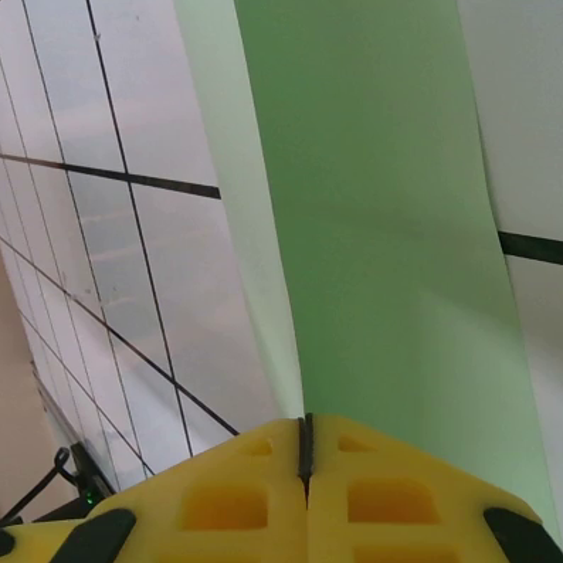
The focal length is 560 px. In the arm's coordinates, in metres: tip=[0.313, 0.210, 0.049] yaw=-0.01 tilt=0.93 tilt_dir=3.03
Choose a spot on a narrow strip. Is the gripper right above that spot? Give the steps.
Narrow strip: pixel (380, 180)
Where the gripper would land: (450, 369)
Gap right in the picture: about -0.020 m
Gap up in the picture: about 0.036 m
Picture right, in the arm's axes = (cos(yaw), sin(yaw)) = (cos(-0.01), sin(-0.01)) = (1.000, -0.010)
Picture up, in the arm's axes = (-sin(yaw), cos(yaw)) = (0.010, 1.000)
Move = gap right * picture right + gap up * picture up = -0.020 * (1.000, -0.010) + 0.036 * (0.010, 1.000) = (-0.020, 0.036) m
New position = tip + move = (0.313, 0.210) + (-0.020, 0.036) = (0.293, 0.246) m
Length of the move = sqrt((-0.020)^2 + 0.036^2) = 0.041 m
Lined up (within 0.02 m)? 0.041 >= 0.02, so no
